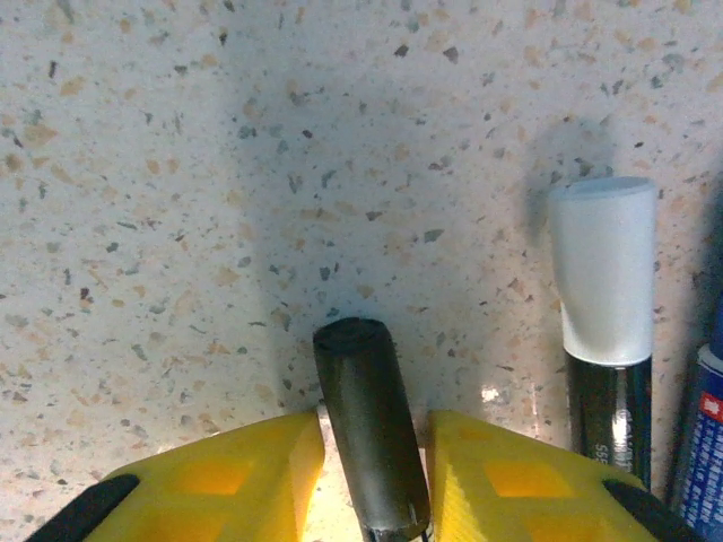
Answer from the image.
For the blue cap at pixel (716, 343) versus the white cap at pixel (601, 217) in the camera frame, the vertical direction is down.
Left/right direction to push the white cap at pixel (601, 217) to the blue cap at pixel (716, 343): right.
